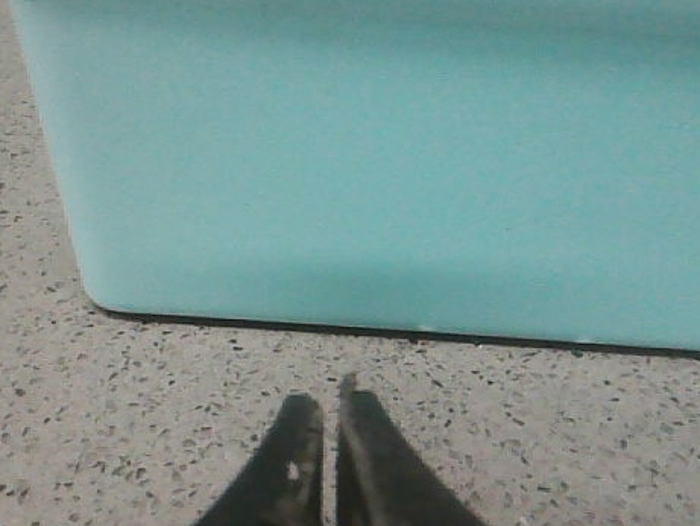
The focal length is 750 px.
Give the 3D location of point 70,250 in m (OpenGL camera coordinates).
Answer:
(-0.084, 0.004, -0.223)

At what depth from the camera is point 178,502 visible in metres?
0.154

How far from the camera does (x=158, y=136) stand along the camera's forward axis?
16.2 centimetres

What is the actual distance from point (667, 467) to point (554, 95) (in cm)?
9.0

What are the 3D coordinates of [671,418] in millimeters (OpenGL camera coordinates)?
(80, -39, -190)

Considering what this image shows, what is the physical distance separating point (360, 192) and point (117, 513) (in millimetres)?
86

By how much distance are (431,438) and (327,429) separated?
83mm

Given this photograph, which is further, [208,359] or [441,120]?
[208,359]

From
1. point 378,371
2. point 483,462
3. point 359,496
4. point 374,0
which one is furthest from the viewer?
point 378,371

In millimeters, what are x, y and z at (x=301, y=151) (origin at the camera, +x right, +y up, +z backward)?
(-11, 25, -165)

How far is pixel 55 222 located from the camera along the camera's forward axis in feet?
0.770

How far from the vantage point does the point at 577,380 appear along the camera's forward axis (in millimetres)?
198

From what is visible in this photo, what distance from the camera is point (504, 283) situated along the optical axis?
0.621 feet

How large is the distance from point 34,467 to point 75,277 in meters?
0.069

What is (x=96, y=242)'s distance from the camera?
182 mm

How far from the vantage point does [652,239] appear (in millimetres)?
181

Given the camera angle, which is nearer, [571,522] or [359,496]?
[359,496]

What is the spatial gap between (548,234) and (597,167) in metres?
0.020

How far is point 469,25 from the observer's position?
0.147 meters

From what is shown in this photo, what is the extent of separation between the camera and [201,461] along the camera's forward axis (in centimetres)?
16.4

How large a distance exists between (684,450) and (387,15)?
12.2 centimetres

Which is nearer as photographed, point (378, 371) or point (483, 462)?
point (483, 462)

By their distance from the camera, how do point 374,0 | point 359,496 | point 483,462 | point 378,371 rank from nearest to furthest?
point 359,496, point 374,0, point 483,462, point 378,371
